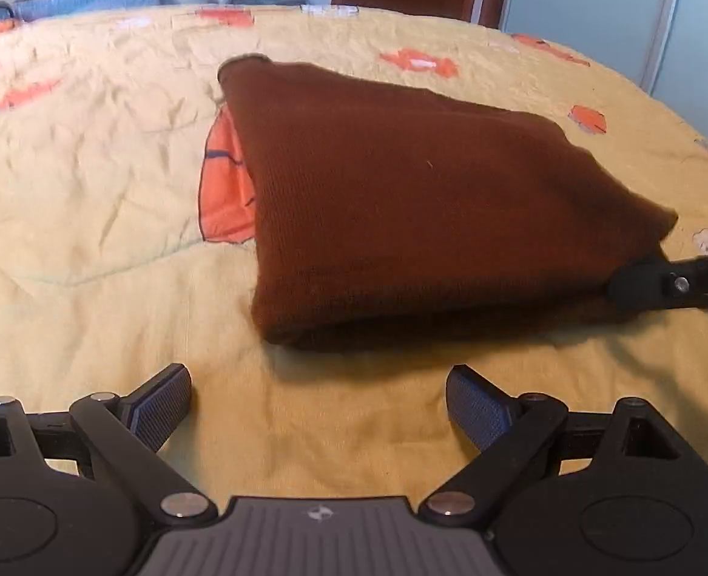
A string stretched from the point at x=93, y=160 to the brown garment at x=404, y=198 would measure 20 cm.
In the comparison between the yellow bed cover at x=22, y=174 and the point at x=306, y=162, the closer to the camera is the point at x=306, y=162.
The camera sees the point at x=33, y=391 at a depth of 13 cm.
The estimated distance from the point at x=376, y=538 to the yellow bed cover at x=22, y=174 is 29 cm.
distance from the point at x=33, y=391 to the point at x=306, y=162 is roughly 15 cm
